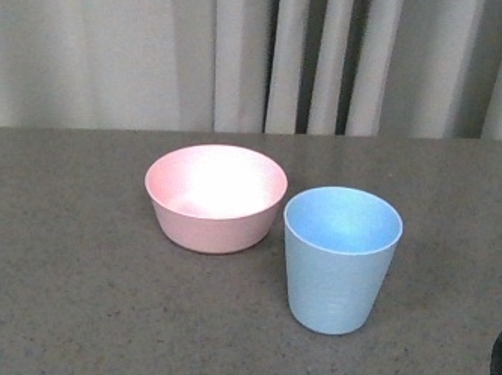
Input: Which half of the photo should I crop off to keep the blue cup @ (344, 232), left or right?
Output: left
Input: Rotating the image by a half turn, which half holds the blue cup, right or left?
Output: left
